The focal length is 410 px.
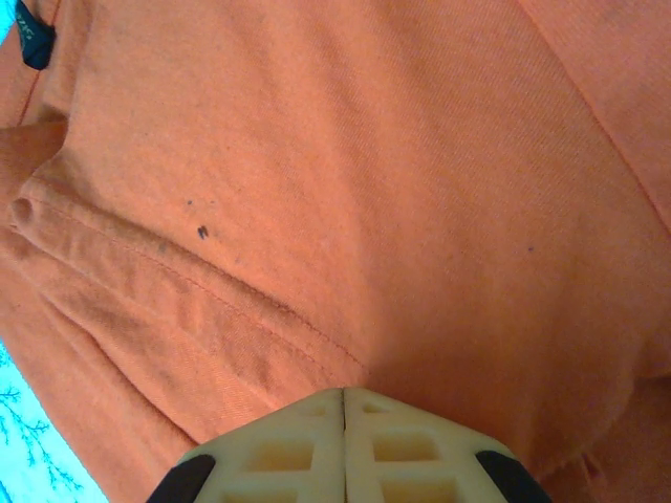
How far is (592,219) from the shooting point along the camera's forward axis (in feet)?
0.244

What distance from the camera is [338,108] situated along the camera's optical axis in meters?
0.098

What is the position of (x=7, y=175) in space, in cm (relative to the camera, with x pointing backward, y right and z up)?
(-14.5, -11.8, 2.7)

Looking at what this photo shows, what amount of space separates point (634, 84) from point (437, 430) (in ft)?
0.228

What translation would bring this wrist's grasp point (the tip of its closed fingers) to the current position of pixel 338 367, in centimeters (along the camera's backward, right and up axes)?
(-0.7, -0.1, 0.7)

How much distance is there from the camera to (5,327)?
0.170m

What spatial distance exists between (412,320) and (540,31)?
0.063 meters

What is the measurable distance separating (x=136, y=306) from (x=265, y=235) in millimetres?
56

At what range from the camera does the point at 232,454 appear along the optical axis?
0.209ft

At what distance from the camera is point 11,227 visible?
14.8 cm

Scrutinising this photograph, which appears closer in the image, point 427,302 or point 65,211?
point 427,302

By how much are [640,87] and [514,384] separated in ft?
0.196

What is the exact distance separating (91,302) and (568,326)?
143 millimetres

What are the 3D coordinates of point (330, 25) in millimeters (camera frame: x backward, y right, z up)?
(-97, -2, 54)

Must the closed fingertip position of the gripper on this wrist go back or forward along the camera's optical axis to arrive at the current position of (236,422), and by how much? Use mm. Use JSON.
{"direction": "forward", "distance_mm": 25}

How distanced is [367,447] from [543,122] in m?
0.068

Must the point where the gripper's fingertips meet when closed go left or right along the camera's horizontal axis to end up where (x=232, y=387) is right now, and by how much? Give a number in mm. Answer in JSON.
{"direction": "left", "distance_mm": 32}

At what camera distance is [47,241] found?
0.461 feet

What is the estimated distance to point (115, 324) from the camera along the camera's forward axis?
5.34 inches

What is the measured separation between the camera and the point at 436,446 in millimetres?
67

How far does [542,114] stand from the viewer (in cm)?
7.8

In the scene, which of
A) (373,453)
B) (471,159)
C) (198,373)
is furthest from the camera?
(198,373)

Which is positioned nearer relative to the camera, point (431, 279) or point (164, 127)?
point (431, 279)

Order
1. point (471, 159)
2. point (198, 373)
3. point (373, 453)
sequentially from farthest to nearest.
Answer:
point (198, 373), point (471, 159), point (373, 453)

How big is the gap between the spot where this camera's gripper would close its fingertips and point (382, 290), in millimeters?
28

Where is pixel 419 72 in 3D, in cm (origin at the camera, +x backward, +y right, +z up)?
(-8.9, 1.8, 3.9)

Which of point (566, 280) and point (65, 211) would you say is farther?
point (65, 211)
